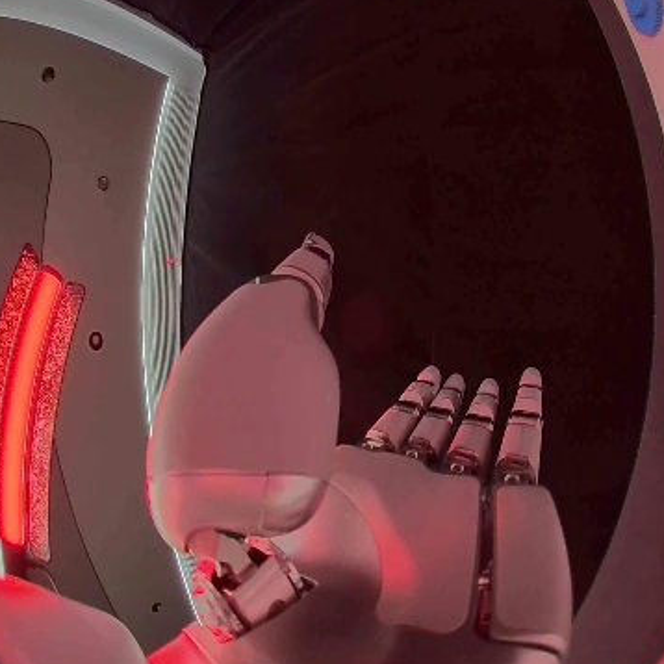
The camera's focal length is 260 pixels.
Compute the depth of the surface at <286, 195> in camera coordinates. [centimetres]
=> 77.2 cm
The surface at <340, 65> vs the surface at <557, 245>: is the first one nearer the camera? Yes or no?
=> No
From the camera's point of view, is the surface at <143, 358> more than 40 cm away? Yes or no?
=> Yes
What's farther from the viewpoint: the surface at <570, 388> or the surface at <488, 104>?
=> The surface at <488, 104>
What's the spatial distance between the surface at <340, 65> and the surface at <570, 388>? [centimetres]
=> 96.1 cm
depth of the surface at <514, 323>
[centimetres]
=> 42.6 cm
